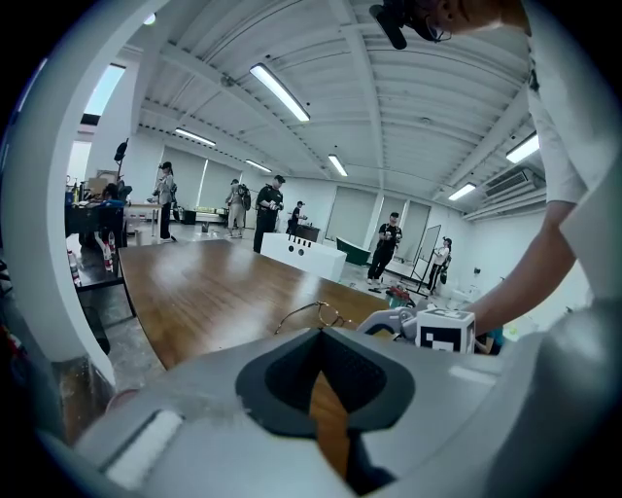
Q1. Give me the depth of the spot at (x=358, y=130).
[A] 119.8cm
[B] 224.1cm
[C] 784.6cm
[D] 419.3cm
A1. B

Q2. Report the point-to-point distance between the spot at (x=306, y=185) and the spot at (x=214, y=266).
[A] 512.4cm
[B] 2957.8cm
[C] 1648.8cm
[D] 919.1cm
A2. A

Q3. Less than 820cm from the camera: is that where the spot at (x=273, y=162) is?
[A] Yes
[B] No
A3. A

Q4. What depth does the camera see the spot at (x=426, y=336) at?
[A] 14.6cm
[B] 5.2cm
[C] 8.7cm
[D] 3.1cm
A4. A

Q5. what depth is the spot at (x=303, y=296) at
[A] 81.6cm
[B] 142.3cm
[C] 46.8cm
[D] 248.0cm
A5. C

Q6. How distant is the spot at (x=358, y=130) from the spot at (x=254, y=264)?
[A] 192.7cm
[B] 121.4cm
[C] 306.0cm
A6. C

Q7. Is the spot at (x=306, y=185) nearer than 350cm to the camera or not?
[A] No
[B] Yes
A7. A

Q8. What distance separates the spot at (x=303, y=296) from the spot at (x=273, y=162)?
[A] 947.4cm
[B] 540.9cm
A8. B

